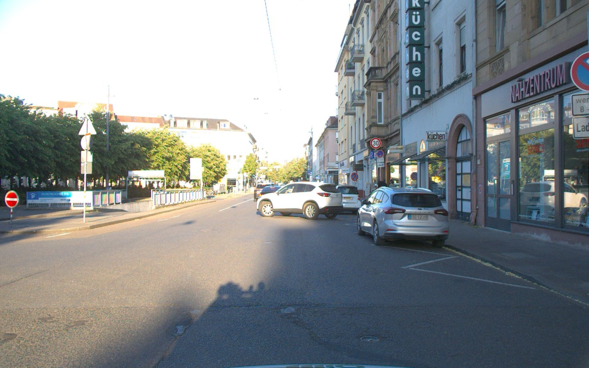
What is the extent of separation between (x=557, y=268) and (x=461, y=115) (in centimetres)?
1125

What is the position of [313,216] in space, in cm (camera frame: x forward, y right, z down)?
(2266, 67, 155)

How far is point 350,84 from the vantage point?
55723mm

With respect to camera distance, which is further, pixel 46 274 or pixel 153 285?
pixel 46 274

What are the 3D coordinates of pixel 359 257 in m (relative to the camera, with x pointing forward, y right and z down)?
(10.39, 1.27, 1.52)

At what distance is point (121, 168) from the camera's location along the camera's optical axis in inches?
1953

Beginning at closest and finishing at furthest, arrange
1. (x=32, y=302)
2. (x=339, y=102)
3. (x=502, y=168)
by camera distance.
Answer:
(x=32, y=302) < (x=502, y=168) < (x=339, y=102)

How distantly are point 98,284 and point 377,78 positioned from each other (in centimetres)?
2888

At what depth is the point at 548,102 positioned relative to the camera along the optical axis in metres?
13.1

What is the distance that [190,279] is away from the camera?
784cm

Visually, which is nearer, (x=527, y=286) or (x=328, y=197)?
(x=527, y=286)

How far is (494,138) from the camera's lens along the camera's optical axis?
16328mm

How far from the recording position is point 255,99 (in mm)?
39986

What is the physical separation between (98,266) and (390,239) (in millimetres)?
7080

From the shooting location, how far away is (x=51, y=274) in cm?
835

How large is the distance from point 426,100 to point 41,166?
100 ft

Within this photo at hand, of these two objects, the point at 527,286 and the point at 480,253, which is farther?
the point at 480,253

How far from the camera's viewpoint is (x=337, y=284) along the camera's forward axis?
7552mm

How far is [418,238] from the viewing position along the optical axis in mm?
12363

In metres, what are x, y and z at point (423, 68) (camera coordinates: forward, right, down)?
(23.17, 5.79, -5.04)

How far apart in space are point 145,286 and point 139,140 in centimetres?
4881

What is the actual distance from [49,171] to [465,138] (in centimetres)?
3395

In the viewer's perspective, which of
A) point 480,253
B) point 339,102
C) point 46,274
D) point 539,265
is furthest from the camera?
point 339,102
